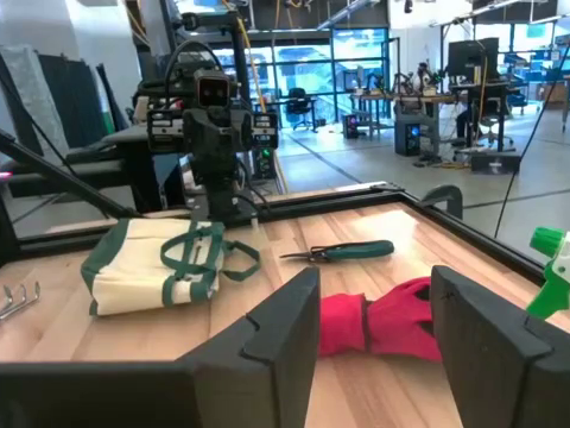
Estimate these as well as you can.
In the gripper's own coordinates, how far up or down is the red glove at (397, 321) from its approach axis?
It's 154 millimeters down in the gripper's frame.
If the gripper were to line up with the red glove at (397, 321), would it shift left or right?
Pretty sure it's right.
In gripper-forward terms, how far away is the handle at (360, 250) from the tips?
409 millimeters along the approach axis.
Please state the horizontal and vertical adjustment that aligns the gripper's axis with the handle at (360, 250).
You'd move 15 millimeters right and 186 millimeters down.
